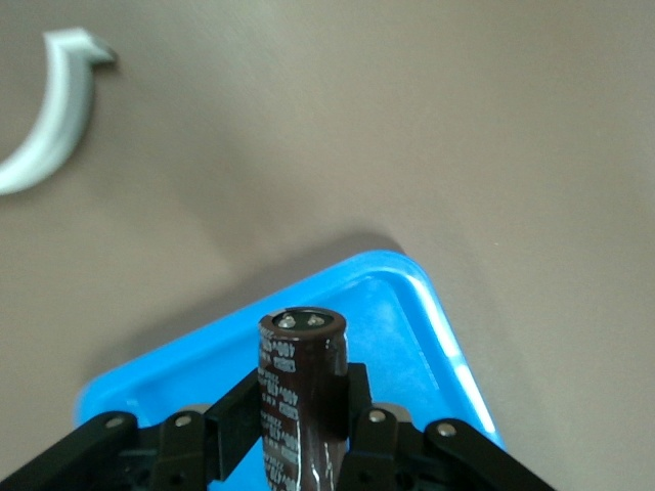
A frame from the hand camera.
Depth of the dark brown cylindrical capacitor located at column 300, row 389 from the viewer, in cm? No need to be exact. Close to 12 cm.
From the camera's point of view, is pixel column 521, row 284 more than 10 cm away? yes
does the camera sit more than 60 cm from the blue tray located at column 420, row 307 no
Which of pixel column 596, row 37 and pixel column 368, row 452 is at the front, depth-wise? Pixel column 368, row 452, it seems.
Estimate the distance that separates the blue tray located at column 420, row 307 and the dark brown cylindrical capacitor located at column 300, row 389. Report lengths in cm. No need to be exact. Somewhere around 16 cm.
